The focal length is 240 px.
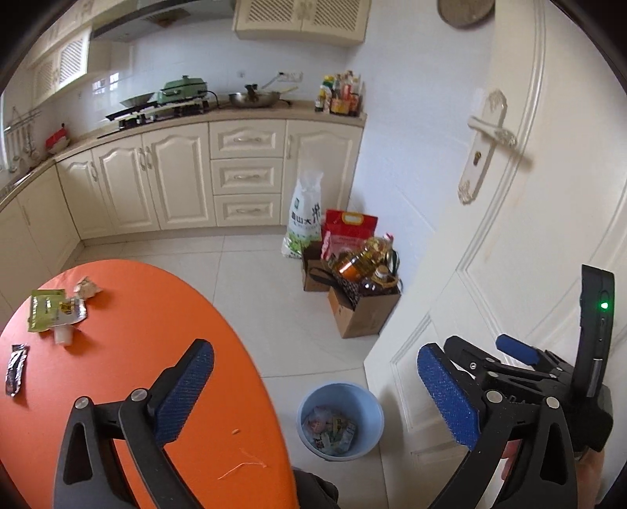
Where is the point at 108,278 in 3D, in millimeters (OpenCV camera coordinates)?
(-355, 19, 327)

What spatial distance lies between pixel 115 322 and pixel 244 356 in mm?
206

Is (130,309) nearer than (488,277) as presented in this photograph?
Yes

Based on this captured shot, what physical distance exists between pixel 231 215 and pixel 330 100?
96.6 centimetres

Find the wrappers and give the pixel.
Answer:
(54, 311)

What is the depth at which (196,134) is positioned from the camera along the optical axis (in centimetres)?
117.1

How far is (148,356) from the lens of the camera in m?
0.25

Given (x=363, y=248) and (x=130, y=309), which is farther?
(x=363, y=248)

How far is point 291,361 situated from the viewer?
1051 mm

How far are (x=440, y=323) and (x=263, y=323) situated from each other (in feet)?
2.80

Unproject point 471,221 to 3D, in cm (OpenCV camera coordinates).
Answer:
(31.7, -9.4, 43.8)

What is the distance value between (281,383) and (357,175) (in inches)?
47.56

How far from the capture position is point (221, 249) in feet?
5.04

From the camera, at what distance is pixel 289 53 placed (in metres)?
1.32

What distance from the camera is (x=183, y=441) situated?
0.613 feet

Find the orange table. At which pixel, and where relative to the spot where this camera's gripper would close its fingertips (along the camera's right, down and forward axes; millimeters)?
(156,313), offset (-220, 29, 169)

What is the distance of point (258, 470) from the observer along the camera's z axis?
180 millimetres

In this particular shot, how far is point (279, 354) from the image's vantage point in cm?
107.2

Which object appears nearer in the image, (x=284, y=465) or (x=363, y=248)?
(x=284, y=465)
